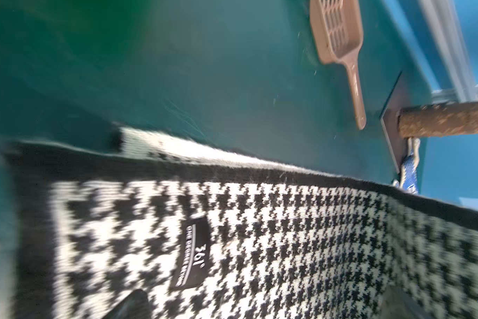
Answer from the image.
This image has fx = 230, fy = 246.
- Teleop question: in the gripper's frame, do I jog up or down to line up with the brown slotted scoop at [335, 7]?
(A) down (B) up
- (B)
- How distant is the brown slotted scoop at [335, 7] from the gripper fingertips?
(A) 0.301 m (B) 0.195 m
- (A)
